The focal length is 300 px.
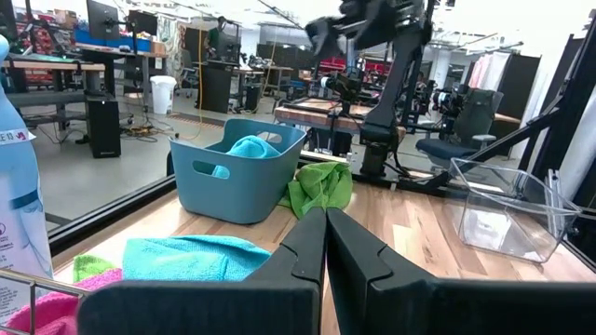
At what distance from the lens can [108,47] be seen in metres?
3.742

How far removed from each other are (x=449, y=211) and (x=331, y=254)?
63.6cm

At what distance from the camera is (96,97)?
3040 mm

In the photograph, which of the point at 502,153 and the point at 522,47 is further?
the point at 522,47

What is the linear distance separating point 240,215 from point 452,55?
505.7 cm

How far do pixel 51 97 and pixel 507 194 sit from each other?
12.688ft

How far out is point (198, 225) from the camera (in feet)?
1.524

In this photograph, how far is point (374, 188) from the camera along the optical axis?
0.725m

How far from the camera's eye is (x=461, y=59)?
178.56 inches

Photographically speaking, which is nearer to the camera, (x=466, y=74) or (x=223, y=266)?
(x=223, y=266)

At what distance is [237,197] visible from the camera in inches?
18.00

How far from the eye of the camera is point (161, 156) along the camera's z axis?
3.329 m

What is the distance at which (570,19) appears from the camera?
3.834 metres

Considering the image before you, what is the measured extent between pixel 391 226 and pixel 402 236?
0.033m

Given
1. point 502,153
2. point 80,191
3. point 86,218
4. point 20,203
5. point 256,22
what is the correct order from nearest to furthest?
point 20,203 → point 86,218 → point 502,153 → point 80,191 → point 256,22

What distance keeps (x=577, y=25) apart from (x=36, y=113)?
658.5cm

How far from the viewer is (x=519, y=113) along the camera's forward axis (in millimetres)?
4425

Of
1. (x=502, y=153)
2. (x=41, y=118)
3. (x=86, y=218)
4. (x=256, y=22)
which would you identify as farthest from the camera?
(x=256, y=22)

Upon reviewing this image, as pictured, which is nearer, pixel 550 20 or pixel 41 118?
pixel 41 118

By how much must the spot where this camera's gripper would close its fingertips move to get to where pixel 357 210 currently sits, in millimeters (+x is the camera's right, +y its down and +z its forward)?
(102, 60, 481)

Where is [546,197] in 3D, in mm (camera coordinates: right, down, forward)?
(434, 49, 526)

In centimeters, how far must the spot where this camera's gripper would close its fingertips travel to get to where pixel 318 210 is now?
1.2

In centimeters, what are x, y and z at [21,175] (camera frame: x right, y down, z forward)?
(-20.7, 0.4, 22.3)

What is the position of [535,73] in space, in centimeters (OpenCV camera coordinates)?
(338.2, -138.0, 427.5)

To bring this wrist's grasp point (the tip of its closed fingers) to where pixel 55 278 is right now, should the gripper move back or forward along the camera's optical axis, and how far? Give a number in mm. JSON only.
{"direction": "forward", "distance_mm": 214}

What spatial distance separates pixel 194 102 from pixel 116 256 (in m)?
5.783

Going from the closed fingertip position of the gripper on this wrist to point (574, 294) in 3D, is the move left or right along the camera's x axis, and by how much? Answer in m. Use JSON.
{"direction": "right", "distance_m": 0.023}
